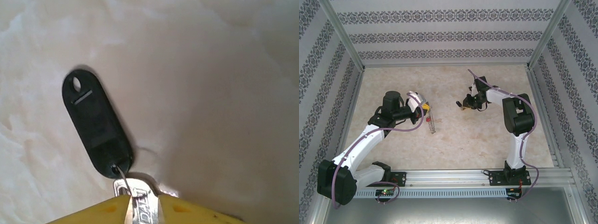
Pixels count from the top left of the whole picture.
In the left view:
* **the black tag at (96,122) left-right offset from the fingertips:** Left by 20 mm
* **pre-approach TCP alignment for the silvery key at (144,209):** Left by 1 mm, down by 12 mm
* **TCP advance needed to reach the silvery key at (144,209):** 10 mm
* **fingertips to the black tag at (96,122) along approach axis:** 27 mm
* **wrist frame vert delta from the gripper's centerline to the black tag at (96,122):** Up by 20 mm
